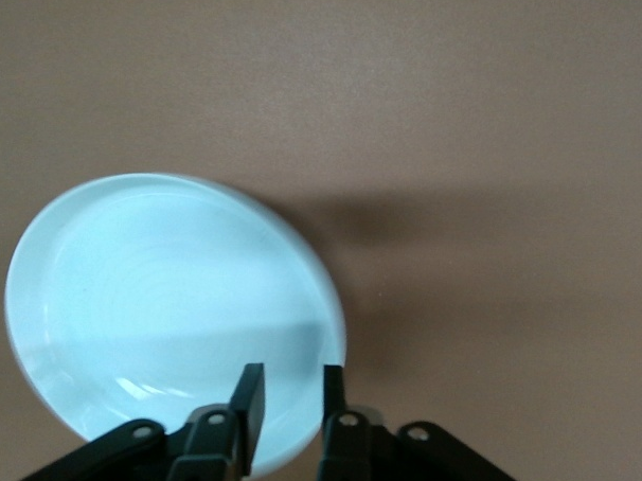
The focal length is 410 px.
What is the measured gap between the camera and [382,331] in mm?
235

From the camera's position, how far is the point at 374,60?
0.21 meters

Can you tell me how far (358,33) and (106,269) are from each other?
179 millimetres

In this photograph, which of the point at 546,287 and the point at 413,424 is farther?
the point at 546,287

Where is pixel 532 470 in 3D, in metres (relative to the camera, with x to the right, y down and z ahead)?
(0.130, 0.142, 0.249)

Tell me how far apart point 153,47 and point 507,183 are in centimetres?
19.9

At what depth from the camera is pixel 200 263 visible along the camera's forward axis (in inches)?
8.35

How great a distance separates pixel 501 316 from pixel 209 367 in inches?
6.50

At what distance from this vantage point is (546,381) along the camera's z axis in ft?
0.78

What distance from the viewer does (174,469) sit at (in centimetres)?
9.1

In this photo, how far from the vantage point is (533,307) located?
0.23 metres

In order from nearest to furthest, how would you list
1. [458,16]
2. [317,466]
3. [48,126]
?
[458,16]
[48,126]
[317,466]

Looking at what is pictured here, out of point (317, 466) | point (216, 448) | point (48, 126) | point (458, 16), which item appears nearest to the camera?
point (216, 448)

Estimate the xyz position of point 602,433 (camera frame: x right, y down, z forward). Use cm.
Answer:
(16.8, 11.6, 24.2)

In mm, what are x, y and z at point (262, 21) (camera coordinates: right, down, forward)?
(-30, -110, 206)

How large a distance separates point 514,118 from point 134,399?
0.825 feet

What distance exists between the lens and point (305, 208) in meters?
0.22

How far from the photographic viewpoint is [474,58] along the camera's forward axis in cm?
20.5

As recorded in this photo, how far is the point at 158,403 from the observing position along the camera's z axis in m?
0.22

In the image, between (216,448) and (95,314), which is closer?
(216,448)

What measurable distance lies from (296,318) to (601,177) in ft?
0.58

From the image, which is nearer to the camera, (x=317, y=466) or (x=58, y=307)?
(x=58, y=307)

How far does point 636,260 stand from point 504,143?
0.10 m
